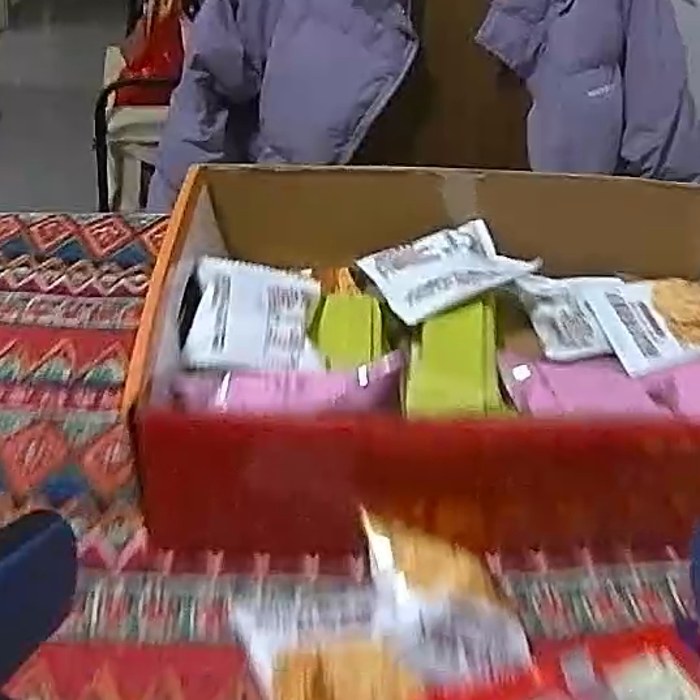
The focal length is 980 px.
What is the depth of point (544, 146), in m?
1.150
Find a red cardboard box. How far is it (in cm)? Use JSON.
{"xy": [239, 490], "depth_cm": 33.6}
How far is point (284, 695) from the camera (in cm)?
28.3
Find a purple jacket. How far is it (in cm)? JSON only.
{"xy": [304, 43], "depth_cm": 115.7}
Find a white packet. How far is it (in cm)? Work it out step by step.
Location: (253, 313)
Opposite edges: (196, 312), (311, 316)
Size in the image = √((311 − 196)² + (316 − 312)²) = 115 px
Actual size ≈ 5.2 cm
Distance from the camera = focal length × actual size ÷ size in the image = 980 × 5.2 ÷ 115 = 44.3 cm
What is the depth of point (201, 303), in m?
0.427
